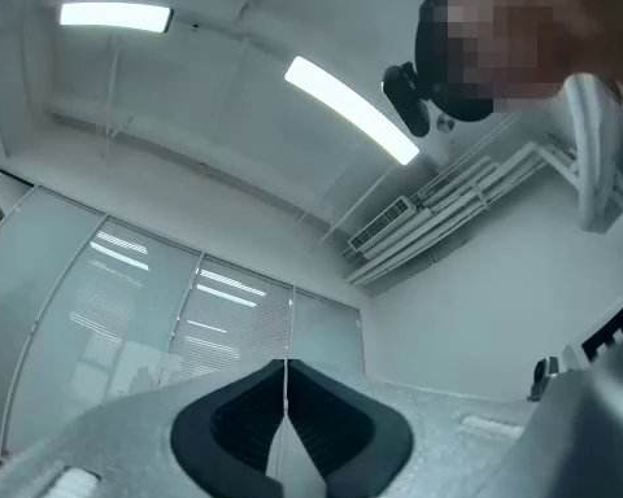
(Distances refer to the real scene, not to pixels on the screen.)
Give an estimate of the distance between the spot at 283,171 and the spot at 439,374.
3.04 m.
Depth to the spot at 338,86, please.
1.24 m.
From the spot at 161,335, how far is the spot at 292,353?
1.23 m.
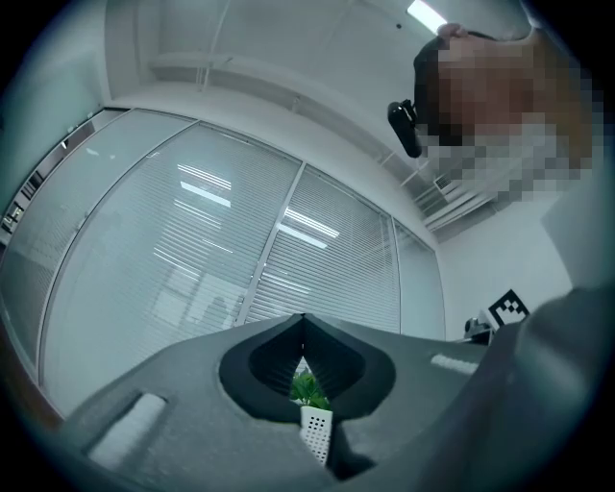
Give an estimate of the distance between the spot at 289,258 and the spot at 281,288.
0.17 m.
Depth to the spot at 289,258, please.
0.78 m.
From the spot at 395,270, how far is the spot at 174,276?
1.52 m.
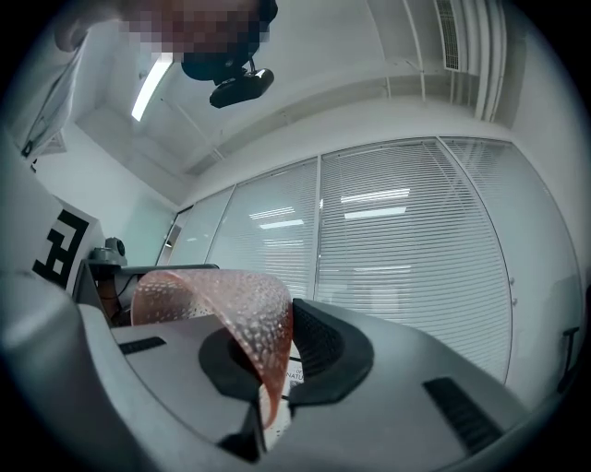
Give an estimate of the distance between the spot at 274,230 and the spot at 252,222.
0.28 m.
Depth to the spot at 266,215, please.
1.15 m.
From the spot at 221,249, how far is the spot at 389,227?
1.33 m.
